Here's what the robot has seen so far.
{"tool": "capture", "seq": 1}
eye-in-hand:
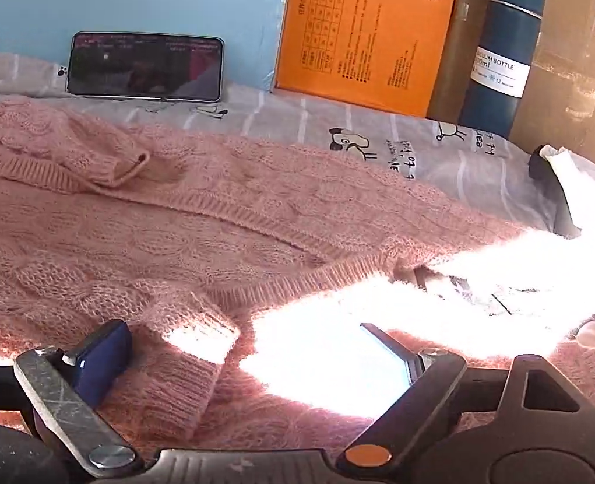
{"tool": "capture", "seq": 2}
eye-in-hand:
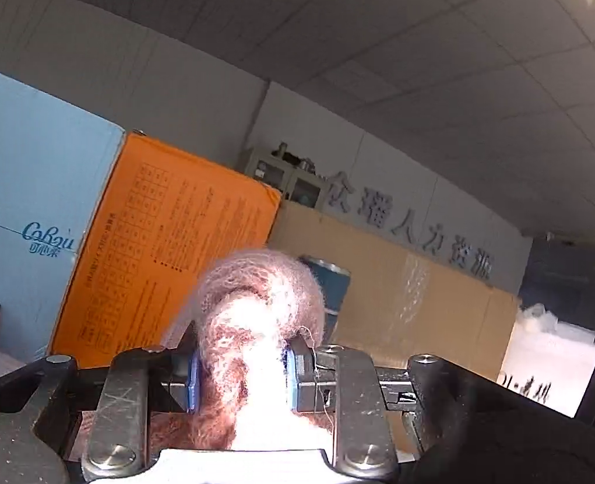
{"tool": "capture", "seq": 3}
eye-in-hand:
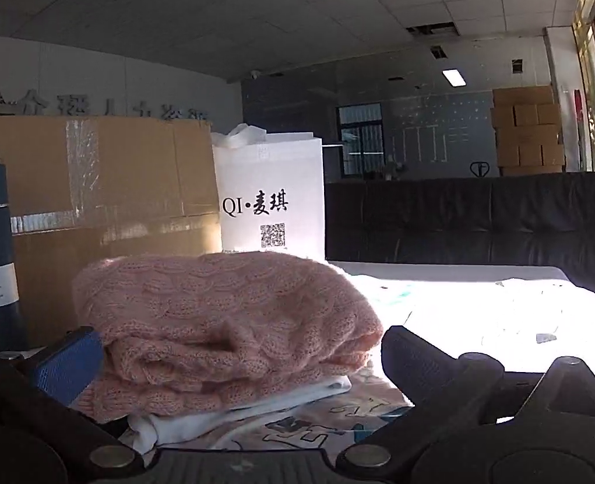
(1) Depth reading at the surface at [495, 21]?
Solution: 398.2 centimeters.
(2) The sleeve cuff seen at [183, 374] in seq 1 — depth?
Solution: 13.3 centimeters.
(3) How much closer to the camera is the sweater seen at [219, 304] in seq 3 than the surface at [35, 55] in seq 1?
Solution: 9.8 centimeters.
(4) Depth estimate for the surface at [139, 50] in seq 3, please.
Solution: 443.3 centimeters.
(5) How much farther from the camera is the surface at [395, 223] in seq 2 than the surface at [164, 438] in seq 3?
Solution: 466.1 centimeters.
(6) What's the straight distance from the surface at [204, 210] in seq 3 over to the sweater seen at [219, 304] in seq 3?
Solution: 36.8 centimeters.
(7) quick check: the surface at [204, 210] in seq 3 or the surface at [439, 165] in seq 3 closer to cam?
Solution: The surface at [204, 210] in seq 3.
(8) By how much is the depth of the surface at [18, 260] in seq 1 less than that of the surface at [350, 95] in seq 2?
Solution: 387.1 centimeters.
